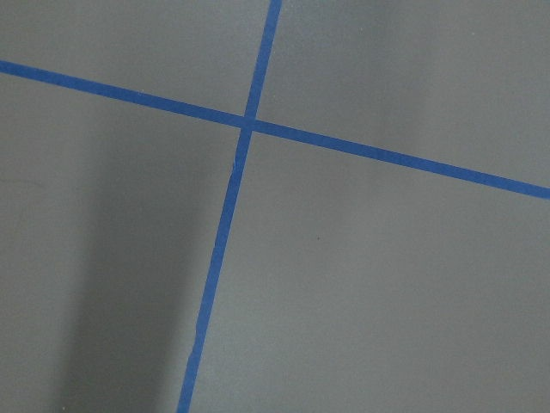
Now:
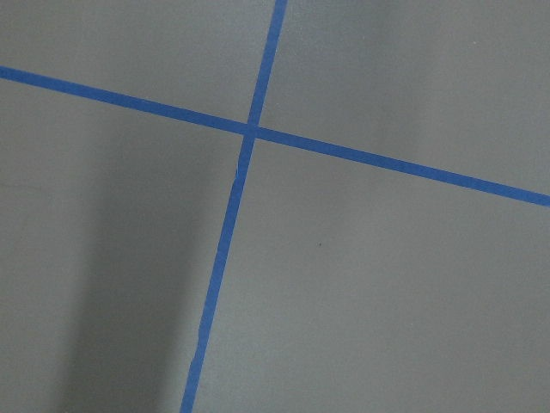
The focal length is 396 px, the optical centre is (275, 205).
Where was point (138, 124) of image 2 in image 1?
[134, 117]
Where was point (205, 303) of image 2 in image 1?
[203, 297]
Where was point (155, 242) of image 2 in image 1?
[152, 236]
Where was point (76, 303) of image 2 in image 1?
[73, 297]
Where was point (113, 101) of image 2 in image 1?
[108, 94]
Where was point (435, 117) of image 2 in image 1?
[434, 109]
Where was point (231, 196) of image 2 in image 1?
[228, 190]
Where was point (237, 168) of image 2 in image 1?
[234, 161]
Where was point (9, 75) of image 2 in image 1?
[3, 68]
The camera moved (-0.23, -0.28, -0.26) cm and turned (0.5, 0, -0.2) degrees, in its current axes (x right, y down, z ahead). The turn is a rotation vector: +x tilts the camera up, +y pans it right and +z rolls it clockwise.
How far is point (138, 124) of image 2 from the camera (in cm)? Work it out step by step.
Same point in image 1: (134, 117)
Lens distortion: small
Without the rotation = (134, 117) rotated by (-0.5, 0, 0.2) degrees = (135, 120)
Parallax in y = 120 - 124 = -4 px, too small to triangulate
Estimated depth: about 34.5 cm
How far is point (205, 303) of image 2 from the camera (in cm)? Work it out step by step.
Same point in image 1: (203, 297)
Lens distortion: small
Without the rotation = (203, 297) rotated by (-0.5, 0, 0.2) degrees = (203, 300)
Parallax in y = 300 - 303 = -3 px, too small to triangulate
Estimated depth: about 35.1 cm
